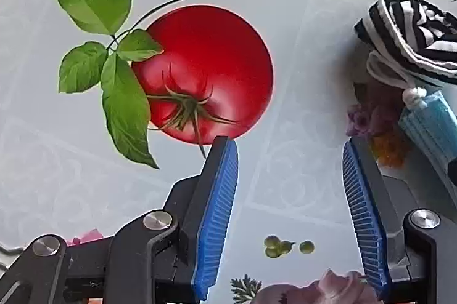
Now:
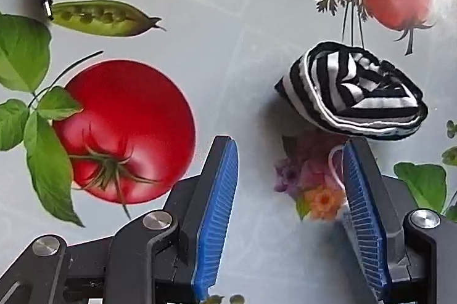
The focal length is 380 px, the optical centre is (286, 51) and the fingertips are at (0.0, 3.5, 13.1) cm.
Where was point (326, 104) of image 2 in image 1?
[405, 41]
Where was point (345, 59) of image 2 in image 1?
[416, 5]
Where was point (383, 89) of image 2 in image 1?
[450, 36]
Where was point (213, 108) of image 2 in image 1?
[290, 53]
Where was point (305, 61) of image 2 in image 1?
[383, 4]
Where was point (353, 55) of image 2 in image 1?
[420, 5]
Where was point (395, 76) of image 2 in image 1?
[456, 28]
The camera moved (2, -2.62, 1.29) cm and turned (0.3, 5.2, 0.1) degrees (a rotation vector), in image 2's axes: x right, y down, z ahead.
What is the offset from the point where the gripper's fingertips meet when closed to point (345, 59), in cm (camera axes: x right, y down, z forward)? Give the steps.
In image 1: (416, 5)
Lens distortion: small
Without the rotation = (416, 5) rotated by (-0.3, -5.2, -0.1) degrees = (378, 8)
Parallax in y = 8 - 59 = -51 px
Pixels from centre = 8 - 51 = -43 px
Depth = (focal length × move down - pixels from centre × move ahead) / parallax = (380 × (-2.62) - (-43) × 1.29) / (-51) = (-995.6 - (-55.47)) / (-51) = -940.13 / (-51) = 18.4 cm
Right of the camera = (x - centre x) × depth / focal length = (345 - 286) × 18.4 / 380 = 2.9 cm
Down from the camera = (y - centre y) × depth / focal length = (59 - 51) × 18.4 / 380 = 0.4 cm
From the fingertips = (right, down, depth) - fingertips = (2.9, 0.4, 18.4) - (0.0, 3.5, 13.1) = (2.9, -3.1, 5.3) cm
Between the fingers? no
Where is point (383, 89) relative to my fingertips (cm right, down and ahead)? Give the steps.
In image 1: (450, 36)
Lens distortion: large, but it mostly cancels out here
Without the rotation = (450, 36) rotated by (-0.3, -5.2, -0.1) degrees = (410, 38)
Parallax in y = 38 - 89 = -51 px
Pixels from centre = 38 - 51 = -13 px
Depth = (focal length × move down - pixels from centre × move ahead) / parallax = (380 × (-2.62) - (-13) × 1.29) / (-51) = (-995.6 - (-16.77)) / (-51) = -978.83 / (-51) = 19.2 cm
Right of the camera = (x - centre x) × depth / focal length = (383 - 286) × 19.2 / 380 = 4.9 cm
Down from the camera = (y - centre y) × depth / focal length = (89 - 51) × 19.2 / 380 = 1.9 cm
From the fingertips = (right, down, depth) - fingertips = (4.9, 1.9, 19.2) - (0.0, 3.5, 13.1) = (4.9, -1.6, 6.1) cm
Between the fingers? no
